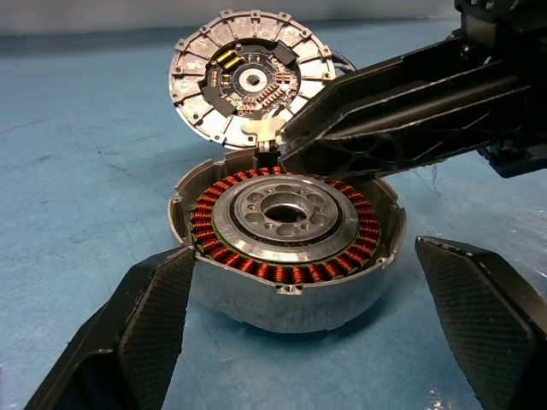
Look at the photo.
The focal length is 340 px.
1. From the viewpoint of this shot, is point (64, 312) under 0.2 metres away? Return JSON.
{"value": true}
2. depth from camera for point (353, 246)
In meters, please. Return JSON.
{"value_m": 0.131}
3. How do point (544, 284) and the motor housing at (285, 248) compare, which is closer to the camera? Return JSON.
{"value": "motor housing at (285, 248)"}
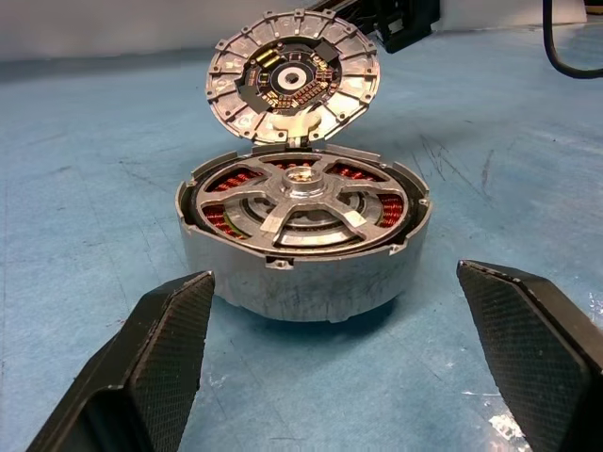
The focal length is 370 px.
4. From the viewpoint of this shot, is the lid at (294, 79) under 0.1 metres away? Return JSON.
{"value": false}
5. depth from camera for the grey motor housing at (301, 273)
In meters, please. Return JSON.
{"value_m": 0.115}
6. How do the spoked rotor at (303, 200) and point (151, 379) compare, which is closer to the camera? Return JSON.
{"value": "point (151, 379)"}
